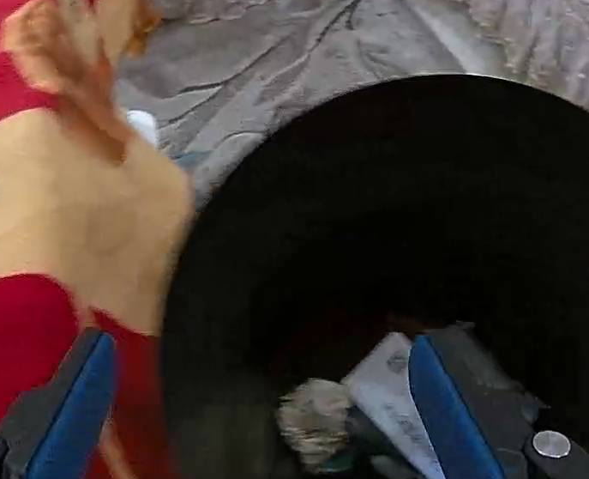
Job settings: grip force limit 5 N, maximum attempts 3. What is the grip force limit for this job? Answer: The grip force limit is 5 N.
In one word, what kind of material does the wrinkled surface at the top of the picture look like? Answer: Fabric
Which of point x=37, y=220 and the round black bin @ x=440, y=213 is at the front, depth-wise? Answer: point x=37, y=220
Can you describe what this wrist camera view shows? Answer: The camera looks down into a round, dark container with a few items at the bottom, including a pale rectangular one and a crumpled-looking one. Patterned red and tan fabric is on the left, and a wrinkled grey covering lies behind the container. Blue and dark gripper fingers reach in from the lower edge.
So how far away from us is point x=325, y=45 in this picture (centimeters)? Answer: 93
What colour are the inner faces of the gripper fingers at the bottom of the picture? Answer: Blue
